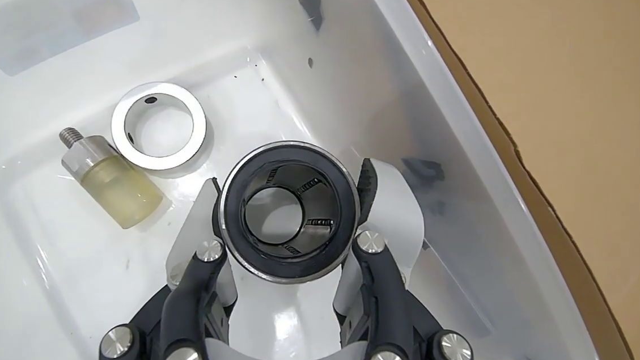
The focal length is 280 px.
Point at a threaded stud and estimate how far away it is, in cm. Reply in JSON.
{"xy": [111, 182], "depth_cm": 13.7}
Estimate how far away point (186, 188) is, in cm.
16.1
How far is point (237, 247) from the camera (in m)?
0.100
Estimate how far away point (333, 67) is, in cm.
13.5
